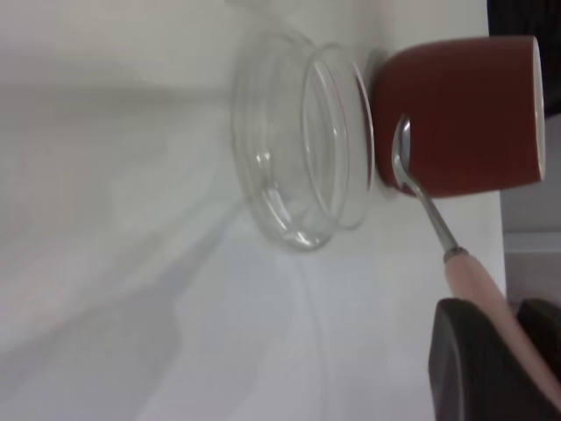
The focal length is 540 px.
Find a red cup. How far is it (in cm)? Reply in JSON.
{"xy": [470, 96], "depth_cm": 28.5}
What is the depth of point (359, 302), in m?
0.299
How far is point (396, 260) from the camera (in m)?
0.359
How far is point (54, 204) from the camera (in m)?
0.129
